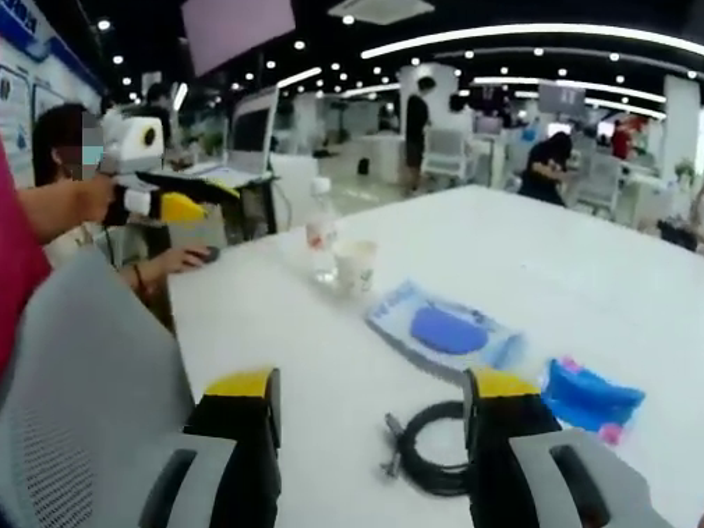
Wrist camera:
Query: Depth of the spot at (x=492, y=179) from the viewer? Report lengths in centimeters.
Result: 338.7 centimeters
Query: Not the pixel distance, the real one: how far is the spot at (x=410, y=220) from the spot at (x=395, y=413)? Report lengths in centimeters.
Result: 60.7 centimeters
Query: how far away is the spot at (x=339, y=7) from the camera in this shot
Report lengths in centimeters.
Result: 239.4 centimeters
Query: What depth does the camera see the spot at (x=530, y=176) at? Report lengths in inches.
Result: 85.2 inches
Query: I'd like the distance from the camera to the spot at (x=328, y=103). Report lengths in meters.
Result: 4.815 meters
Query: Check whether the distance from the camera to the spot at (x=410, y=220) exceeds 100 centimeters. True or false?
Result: false
